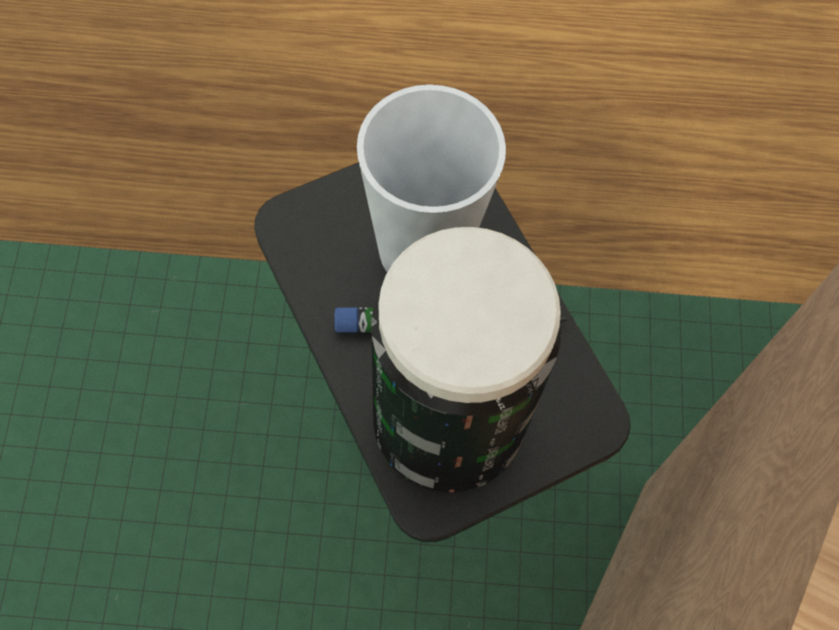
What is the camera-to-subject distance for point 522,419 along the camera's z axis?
1.593 ft

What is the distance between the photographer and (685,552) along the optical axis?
45.5cm

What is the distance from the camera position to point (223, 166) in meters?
1.581

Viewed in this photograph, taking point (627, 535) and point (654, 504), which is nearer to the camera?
point (654, 504)

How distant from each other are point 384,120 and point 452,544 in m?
0.311

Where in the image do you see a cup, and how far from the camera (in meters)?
(428,164), 0.590 meters

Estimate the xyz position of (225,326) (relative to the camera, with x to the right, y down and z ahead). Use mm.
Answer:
(-139, 9, 780)

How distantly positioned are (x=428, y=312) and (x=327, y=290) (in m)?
0.180

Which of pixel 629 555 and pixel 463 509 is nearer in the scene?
pixel 463 509

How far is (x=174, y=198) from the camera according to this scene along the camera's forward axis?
5.111 feet

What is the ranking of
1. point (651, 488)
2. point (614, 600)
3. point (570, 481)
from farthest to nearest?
point (570, 481)
point (651, 488)
point (614, 600)

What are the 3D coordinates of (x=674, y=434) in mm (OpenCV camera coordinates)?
(178, 83, 759)

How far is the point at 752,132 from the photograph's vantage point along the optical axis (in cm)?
163.6

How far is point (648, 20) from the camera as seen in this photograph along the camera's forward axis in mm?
1712

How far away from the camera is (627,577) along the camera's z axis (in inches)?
23.56

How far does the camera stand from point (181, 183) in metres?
1.568

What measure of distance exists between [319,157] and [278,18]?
259 millimetres

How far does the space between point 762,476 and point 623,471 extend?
37.4 cm
